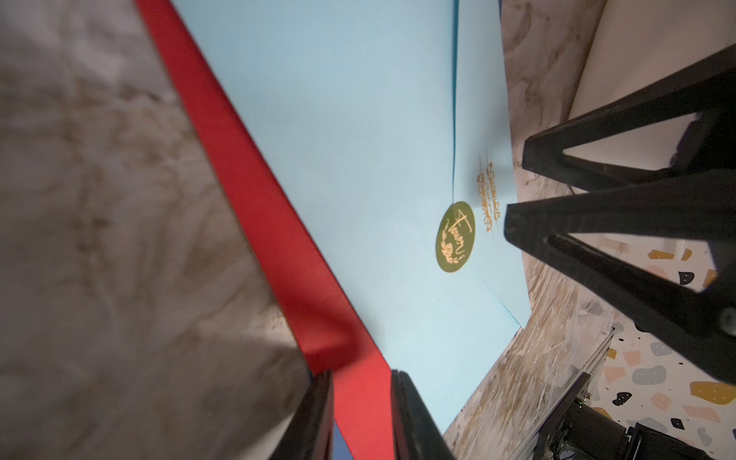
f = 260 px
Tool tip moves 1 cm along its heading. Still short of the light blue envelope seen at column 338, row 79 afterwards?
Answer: Yep
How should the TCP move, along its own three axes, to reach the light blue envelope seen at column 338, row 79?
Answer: It's 0.7 cm left, 9.3 cm up and 2.3 cm forward.
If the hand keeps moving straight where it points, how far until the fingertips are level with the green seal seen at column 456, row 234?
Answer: 5.1 cm in the pointing direction.
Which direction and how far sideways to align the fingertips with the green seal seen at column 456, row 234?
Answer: 4.5 cm right, more or less.
